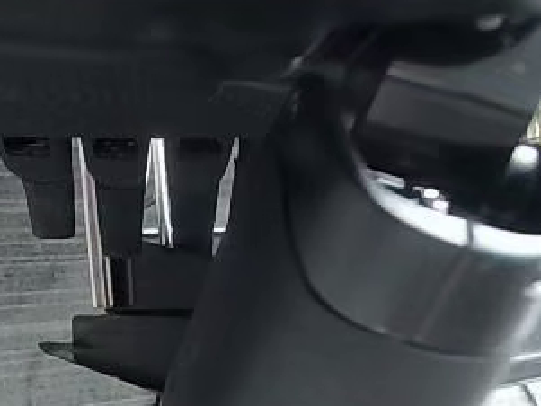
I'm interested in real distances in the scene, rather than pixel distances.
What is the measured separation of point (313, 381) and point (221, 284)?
0.052ft

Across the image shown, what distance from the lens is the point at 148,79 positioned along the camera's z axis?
61mm

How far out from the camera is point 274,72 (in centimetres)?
6.2

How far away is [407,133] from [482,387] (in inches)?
1.13

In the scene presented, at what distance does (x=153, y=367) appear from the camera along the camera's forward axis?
0.403 feet

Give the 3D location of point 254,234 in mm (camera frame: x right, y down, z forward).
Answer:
(-2, 4, 63)

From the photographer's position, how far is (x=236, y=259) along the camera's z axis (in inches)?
2.59

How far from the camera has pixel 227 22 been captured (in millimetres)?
54

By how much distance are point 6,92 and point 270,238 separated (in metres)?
0.03

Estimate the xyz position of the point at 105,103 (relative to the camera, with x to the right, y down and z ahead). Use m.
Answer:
(-0.020, -0.012, 0.065)

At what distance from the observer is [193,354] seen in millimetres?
71

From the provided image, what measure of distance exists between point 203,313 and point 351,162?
0.03 meters

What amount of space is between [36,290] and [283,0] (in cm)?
63.3

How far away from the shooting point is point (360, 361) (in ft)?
0.20

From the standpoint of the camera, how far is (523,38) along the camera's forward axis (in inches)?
2.36

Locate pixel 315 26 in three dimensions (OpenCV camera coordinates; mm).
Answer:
(4, -17, 56)

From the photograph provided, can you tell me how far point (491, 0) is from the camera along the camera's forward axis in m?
0.06

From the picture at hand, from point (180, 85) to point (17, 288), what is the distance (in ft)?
2.02
